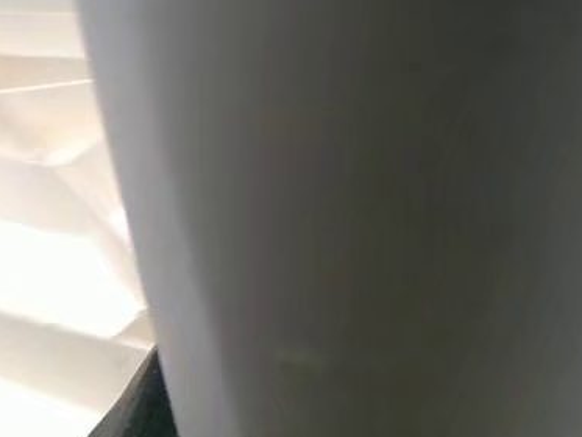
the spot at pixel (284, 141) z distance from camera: 4.7 cm.
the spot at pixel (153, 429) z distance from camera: 6.4 cm.
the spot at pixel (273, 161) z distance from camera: 4.8 cm.
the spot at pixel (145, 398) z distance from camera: 6.7 cm.
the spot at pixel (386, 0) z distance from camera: 4.1 cm.
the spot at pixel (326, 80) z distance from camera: 4.4 cm.
